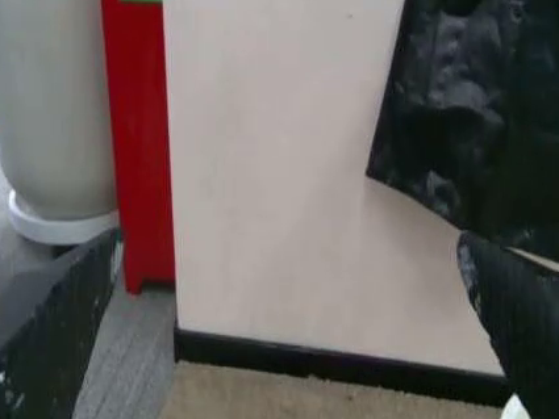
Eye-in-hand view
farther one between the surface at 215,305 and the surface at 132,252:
The surface at 132,252
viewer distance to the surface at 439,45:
59 centimeters
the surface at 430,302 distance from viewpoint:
74 centimeters
